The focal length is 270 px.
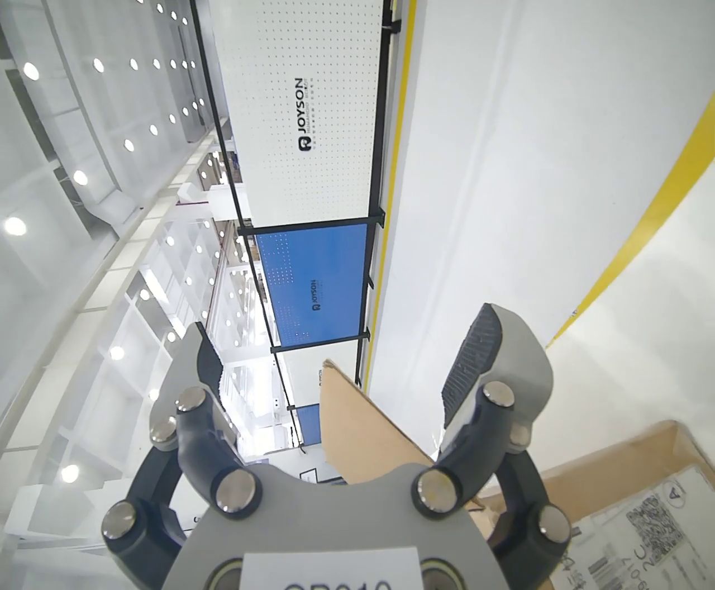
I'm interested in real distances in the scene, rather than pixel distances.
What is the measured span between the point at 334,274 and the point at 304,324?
679mm

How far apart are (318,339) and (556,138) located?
2658 mm

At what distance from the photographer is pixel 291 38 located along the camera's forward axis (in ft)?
4.57

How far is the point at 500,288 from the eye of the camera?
3.737ft

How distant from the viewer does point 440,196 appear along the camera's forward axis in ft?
4.85

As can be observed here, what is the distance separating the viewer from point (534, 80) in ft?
2.72

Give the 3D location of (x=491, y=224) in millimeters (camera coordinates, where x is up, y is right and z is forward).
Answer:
(310, 605, 1140)

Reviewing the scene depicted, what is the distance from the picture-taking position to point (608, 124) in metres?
0.65

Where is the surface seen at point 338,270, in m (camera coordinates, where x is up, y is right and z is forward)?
(0.235, -0.124, 2.514)

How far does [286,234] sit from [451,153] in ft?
4.41

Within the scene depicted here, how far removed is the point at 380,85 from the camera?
165.8 centimetres

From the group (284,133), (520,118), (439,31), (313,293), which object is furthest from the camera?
(313,293)

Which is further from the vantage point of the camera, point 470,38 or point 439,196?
point 439,196

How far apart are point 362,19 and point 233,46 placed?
0.74 metres

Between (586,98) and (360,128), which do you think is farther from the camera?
(360,128)

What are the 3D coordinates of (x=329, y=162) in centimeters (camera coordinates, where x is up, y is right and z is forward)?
(96.0, -15.9, 190.2)

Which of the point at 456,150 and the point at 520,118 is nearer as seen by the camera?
the point at 520,118

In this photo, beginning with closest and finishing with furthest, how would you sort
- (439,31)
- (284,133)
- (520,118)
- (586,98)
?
(586,98)
(520,118)
(439,31)
(284,133)

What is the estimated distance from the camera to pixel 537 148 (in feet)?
2.88

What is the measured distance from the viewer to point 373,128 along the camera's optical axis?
71.85 inches

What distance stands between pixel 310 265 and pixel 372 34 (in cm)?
164.8

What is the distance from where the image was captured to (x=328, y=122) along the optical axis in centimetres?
173.0

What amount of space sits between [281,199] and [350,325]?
5.221ft
